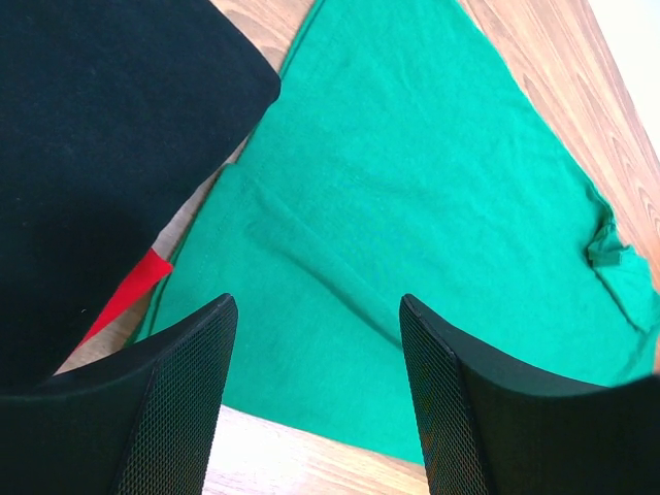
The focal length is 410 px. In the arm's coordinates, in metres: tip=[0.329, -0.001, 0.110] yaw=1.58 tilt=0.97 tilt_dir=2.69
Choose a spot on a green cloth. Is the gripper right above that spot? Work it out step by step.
Green cloth: at (402, 170)
Spot straight below the gripper: (232, 280)
Gap right in the image: about 0.126 m
Gap up in the image: about 0.071 m
Image right, in the arm's axes = (cos(yaw), sin(yaw)) = (cos(1.58), sin(1.58)) = (-0.009, 1.000)
Image up, in the arm's axes = (-sin(yaw), cos(yaw)) = (-1.000, -0.009)
Move = gap right * image right + gap up * image up = 0.126 * (-0.009, 1.000) + 0.071 * (-1.000, -0.009) = (-0.072, 0.125) m
Target = tip + move = (0.329, -0.001) + (-0.072, 0.125) = (0.257, 0.124) m
Length of the move = sqrt((-0.072)^2 + 0.125^2) = 0.144 m
Lined up (within 0.02 m)? 0.144 >= 0.02, so no
